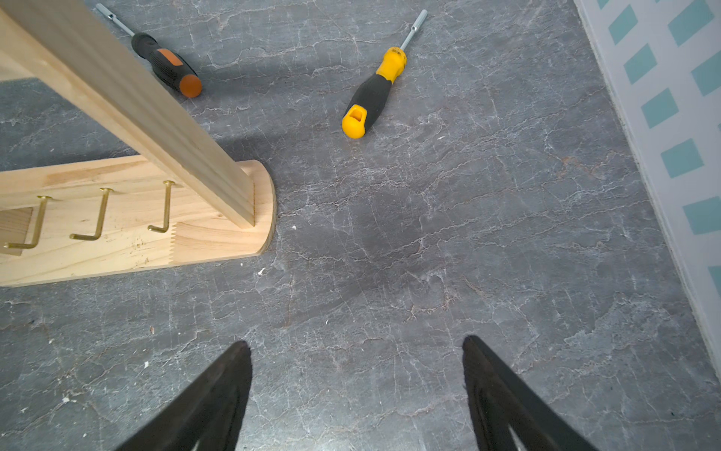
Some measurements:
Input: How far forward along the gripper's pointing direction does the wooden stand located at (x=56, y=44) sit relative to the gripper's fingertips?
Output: 3.5 cm
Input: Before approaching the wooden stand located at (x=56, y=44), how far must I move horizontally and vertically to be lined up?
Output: 10.0 cm to the left, 9.9 cm up
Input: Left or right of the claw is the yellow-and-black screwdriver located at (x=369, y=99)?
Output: Right
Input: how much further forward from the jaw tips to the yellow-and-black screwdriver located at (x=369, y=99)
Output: 21.7 cm
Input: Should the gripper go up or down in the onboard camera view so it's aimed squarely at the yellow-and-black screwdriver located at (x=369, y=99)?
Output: Up
